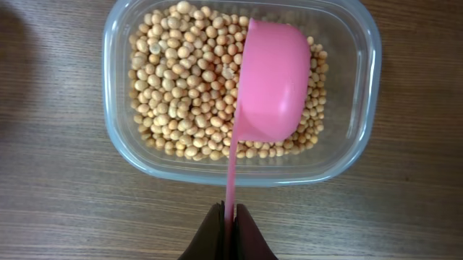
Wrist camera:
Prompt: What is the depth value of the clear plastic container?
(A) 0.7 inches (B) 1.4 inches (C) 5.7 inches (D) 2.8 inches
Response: (C)

